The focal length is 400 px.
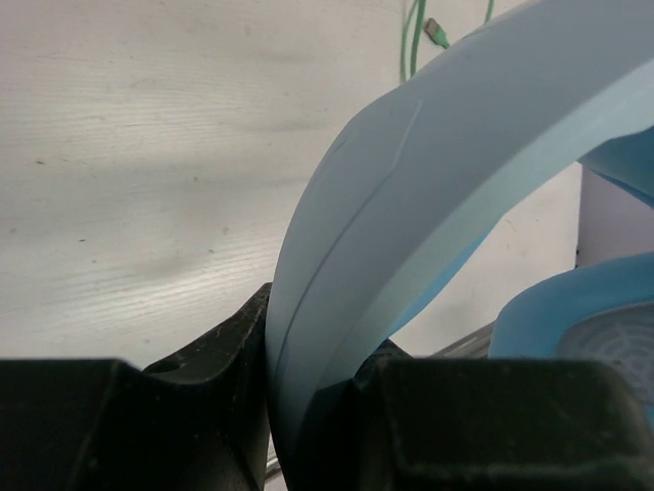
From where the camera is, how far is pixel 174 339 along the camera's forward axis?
303 millimetres

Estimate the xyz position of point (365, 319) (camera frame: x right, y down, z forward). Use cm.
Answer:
(0.7, 1.1, 6.5)

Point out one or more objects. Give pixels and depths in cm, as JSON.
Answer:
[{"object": "curved headband", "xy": [429, 184], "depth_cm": 6.1}, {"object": "ear cup", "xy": [598, 317], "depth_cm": 14.8}]

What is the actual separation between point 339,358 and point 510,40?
2.41 inches

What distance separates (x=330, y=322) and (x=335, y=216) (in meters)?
0.02

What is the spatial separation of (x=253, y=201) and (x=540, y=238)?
0.51 m

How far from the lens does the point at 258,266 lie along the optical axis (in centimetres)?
33.7

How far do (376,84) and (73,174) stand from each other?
0.27 meters

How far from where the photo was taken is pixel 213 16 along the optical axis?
283 mm

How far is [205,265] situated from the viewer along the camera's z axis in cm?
30.9

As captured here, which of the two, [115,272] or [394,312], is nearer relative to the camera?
[394,312]

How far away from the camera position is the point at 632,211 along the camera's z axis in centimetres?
69.2

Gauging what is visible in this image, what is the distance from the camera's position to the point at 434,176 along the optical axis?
61mm

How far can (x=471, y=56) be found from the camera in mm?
71

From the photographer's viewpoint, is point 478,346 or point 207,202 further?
point 478,346

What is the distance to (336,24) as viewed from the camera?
34.6 centimetres

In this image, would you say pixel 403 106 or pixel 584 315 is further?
pixel 584 315

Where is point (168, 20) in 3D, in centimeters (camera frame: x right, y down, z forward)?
(-10.1, -15.3, 26.6)
